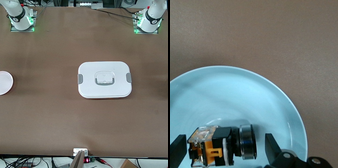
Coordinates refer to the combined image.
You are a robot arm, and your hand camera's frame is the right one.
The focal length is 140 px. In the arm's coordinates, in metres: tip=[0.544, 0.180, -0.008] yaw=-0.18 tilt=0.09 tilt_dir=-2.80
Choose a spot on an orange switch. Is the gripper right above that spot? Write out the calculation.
Orange switch: at (222, 145)
Spot straight below the gripper: (226, 136)
Offset right in the picture ~ 0.000 m
Offset up in the picture ~ 0.009 m, ignoring height (the point only appears below the landing spot because of the viewpoint)
Picture right, in the arm's axes = (cos(yaw), sin(yaw)) = (cos(-0.18), sin(-0.18)) = (0.984, -0.179)
Picture up, in the arm's axes = (-sin(yaw), cos(yaw)) = (0.179, 0.984)
Move = offset right * picture right + offset up * picture up = 0.000 * (0.984, -0.179) + 0.009 * (0.179, 0.984) = (0.002, 0.009) m
New position = tip + move = (0.544, 0.180) + (0.002, 0.009) = (0.546, 0.189) m
Length of the move = sqrt(0.002**2 + 0.009**2) = 0.009 m
Lined up (within 0.02 m)? 0.009 < 0.02, so yes
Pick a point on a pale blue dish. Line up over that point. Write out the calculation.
Pale blue dish: at (174, 104)
Spot straight below the gripper: (226, 136)
Offset right in the picture ~ -0.062 m
Offset up in the picture ~ 0.041 m
Picture right, in the arm's axes = (cos(yaw), sin(yaw)) = (cos(-0.18), sin(-0.18)) = (0.984, -0.179)
Picture up, in the arm's axes = (-sin(yaw), cos(yaw)) = (0.179, 0.984)
Move = offset right * picture right + offset up * picture up = -0.062 * (0.984, -0.179) + 0.041 * (0.179, 0.984) = (-0.054, 0.051) m
New position = tip + move = (0.544, 0.180) + (-0.054, 0.051) = (0.490, 0.231) m
Length of the move = sqrt((-0.054)**2 + 0.051**2) = 0.074 m
Lined up before moving (within 0.02 m)? 0.074 >= 0.02, so no
